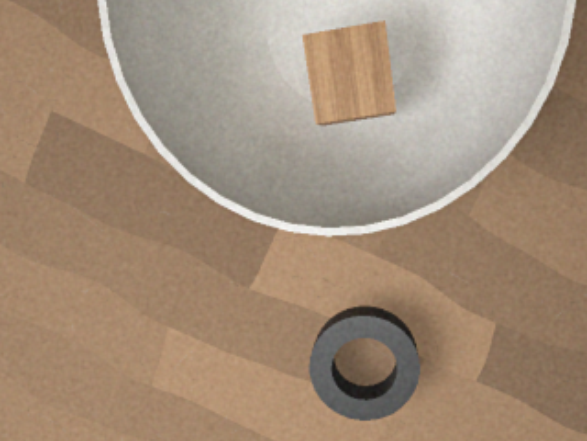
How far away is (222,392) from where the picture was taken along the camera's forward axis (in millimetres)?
324

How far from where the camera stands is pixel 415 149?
274mm

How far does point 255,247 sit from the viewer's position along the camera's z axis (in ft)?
1.025

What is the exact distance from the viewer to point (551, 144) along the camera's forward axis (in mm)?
287

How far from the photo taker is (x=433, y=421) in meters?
0.310

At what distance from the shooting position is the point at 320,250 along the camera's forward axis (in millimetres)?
308

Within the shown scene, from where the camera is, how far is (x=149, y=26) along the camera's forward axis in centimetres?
26.4

